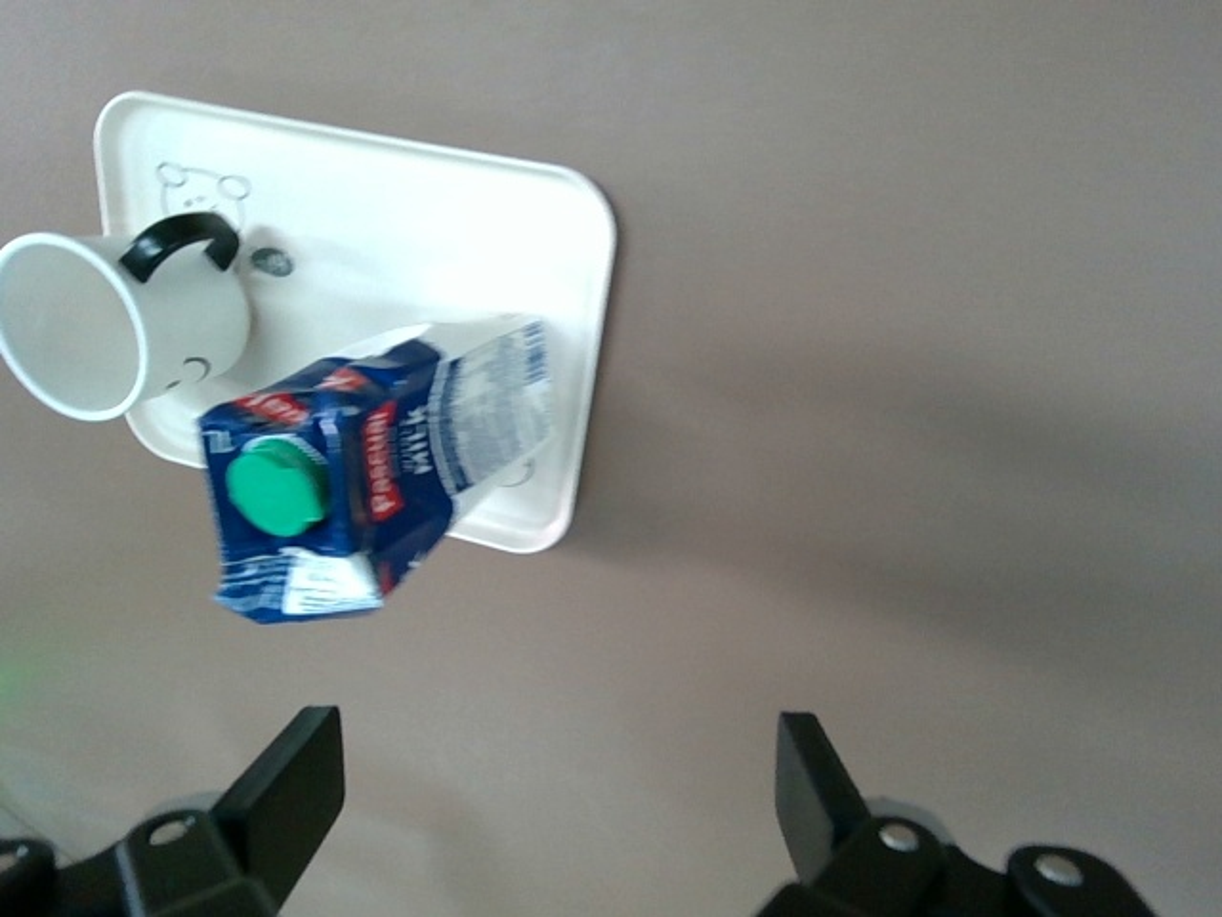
If you counted objects on each side of the photo's vertical midline, which side's count, right or left, would include the cup?
Options: right | left
left

Which side of the photo, bottom or top, should a crop start from so that the green cap seen at (273, 482) disappears before the cup?
Options: bottom | top
bottom

Does the green cap seen at (273, 482) fall short of being as close to the camera as the cup?
Options: no | yes
no

Working up from the photo's lower edge, would the cup be met later than the green cap seen at (273, 482)?
Options: no | yes
yes

